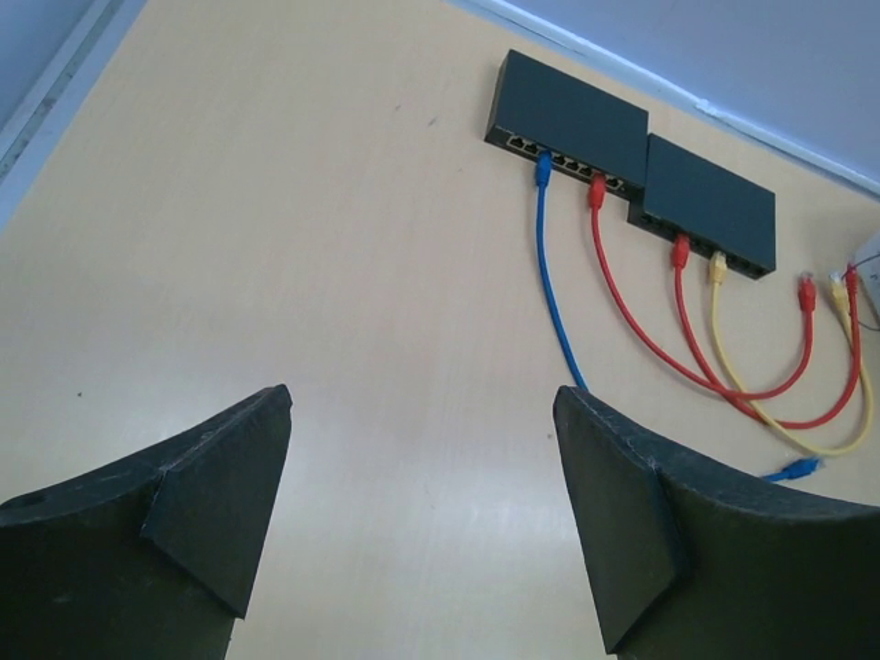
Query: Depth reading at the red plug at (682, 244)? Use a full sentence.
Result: Seen from the camera, the red plug at (682, 244) lies at a depth of 50.2 cm.
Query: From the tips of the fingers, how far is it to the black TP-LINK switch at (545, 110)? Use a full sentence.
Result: Right now, the black TP-LINK switch at (545, 110) is 42.2 cm from the gripper tips.
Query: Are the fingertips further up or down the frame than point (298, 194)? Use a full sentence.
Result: The fingertips are further down in the frame.
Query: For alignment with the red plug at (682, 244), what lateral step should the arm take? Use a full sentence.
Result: Compared with the fingertips, the red plug at (682, 244) sits off to the side by 23.1 cm to the right.
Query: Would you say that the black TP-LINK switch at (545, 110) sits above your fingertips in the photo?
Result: Yes.
